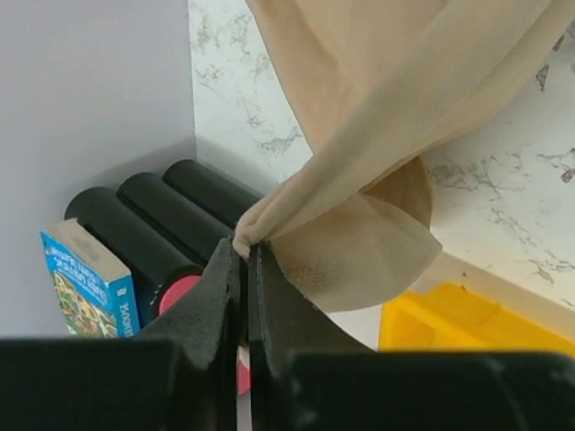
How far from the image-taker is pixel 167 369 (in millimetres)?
37

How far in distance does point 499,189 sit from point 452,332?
0.10 meters

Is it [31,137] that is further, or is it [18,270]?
[18,270]

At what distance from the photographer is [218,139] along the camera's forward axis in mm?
595

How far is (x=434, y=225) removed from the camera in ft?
1.33

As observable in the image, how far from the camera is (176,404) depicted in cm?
4.1

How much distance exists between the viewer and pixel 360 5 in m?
0.37

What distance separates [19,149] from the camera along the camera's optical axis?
477 mm

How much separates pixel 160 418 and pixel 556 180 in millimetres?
341

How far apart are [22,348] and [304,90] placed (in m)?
0.41

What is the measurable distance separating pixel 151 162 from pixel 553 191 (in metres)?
0.43

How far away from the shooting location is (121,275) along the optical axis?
0.41 meters

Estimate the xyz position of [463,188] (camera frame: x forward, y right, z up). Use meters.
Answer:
(0.375, 0.128, 0.020)

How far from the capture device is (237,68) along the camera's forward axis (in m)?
0.52

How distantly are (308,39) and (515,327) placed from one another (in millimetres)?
269

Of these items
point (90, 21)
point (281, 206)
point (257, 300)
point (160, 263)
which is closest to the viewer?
point (257, 300)

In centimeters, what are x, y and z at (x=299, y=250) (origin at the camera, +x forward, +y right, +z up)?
(16.4, 0.3, -1.1)

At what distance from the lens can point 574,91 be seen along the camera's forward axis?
29.9cm

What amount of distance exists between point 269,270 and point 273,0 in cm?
36.3

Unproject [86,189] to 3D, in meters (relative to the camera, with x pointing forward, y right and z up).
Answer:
(0.536, -0.219, 0.028)

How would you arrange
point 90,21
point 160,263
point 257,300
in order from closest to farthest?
1. point 257,300
2. point 160,263
3. point 90,21

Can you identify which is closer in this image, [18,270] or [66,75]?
[66,75]

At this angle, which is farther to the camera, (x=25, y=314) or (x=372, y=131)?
(x=25, y=314)
